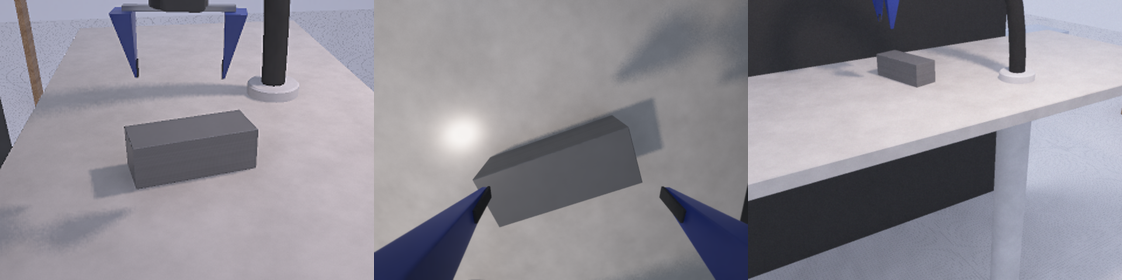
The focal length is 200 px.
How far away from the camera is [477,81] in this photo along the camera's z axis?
21.6 centimetres

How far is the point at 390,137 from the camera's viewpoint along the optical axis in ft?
0.767

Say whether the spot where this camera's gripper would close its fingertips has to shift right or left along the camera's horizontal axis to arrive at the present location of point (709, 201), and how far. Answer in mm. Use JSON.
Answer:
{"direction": "right", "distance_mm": 200}

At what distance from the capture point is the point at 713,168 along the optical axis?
259 millimetres

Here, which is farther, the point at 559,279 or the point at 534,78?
the point at 559,279

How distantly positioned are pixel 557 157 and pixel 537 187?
38mm

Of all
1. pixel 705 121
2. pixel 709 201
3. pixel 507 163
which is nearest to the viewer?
pixel 507 163

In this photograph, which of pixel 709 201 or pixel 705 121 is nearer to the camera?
pixel 705 121

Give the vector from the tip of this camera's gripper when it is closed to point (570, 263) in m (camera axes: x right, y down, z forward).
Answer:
(0.006, 0.165, 0.201)

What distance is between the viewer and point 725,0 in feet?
0.650

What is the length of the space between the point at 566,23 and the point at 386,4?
6.92 inches

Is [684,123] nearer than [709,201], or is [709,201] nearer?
[684,123]

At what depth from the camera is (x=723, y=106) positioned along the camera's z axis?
0.764ft

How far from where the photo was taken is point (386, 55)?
0.675ft

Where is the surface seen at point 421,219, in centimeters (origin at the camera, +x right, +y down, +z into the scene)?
(-19.2, 10.9, 27.2)

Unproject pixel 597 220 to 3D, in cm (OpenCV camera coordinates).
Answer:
(5.2, 11.5, 28.0)

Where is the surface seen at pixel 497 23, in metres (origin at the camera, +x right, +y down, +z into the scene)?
(-0.064, -0.118, 0.199)

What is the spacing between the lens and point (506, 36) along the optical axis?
8.00 inches

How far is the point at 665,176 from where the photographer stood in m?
0.261

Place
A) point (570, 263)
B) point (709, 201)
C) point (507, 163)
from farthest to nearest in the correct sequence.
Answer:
point (570, 263), point (709, 201), point (507, 163)

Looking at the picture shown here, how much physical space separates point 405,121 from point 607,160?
0.760 ft

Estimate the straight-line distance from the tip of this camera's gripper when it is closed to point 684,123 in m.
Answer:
0.200

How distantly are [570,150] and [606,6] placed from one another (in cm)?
14.9

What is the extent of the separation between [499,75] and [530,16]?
6.8 centimetres

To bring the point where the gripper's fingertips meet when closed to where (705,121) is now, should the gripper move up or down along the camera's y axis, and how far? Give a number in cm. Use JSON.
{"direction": "up", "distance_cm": 5.0}

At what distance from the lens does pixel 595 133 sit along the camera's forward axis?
193 millimetres

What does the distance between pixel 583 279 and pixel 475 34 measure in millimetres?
372
